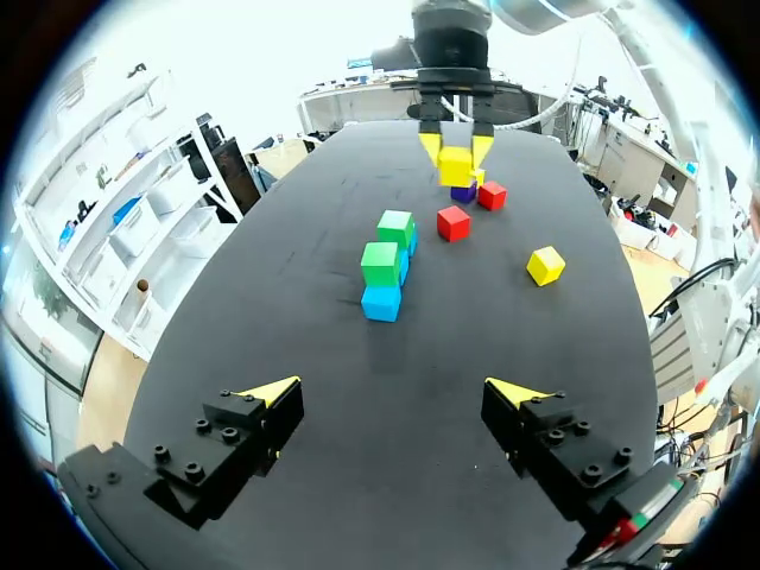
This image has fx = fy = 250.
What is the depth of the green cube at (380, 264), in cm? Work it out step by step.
Physical span ≈ 4.1 cm
Edge pixels: (380, 242), (380, 286)
Span in pixels = 286 - 242 = 44 px
Distance = focal length × physical span / span in pixels = 250 × 4.1 / 44 = 23.3 cm
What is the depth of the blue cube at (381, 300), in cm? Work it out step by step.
Physical span ≈ 3.2 cm
Edge pixels: (381, 287), (381, 320)
Span in pixels = 320 - 287 = 33 px
Distance = focal length × physical span / span in pixels = 250 × 3.2 / 33 = 24.2 cm
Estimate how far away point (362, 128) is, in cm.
65.9
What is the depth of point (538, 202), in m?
0.347
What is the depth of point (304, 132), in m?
2.483
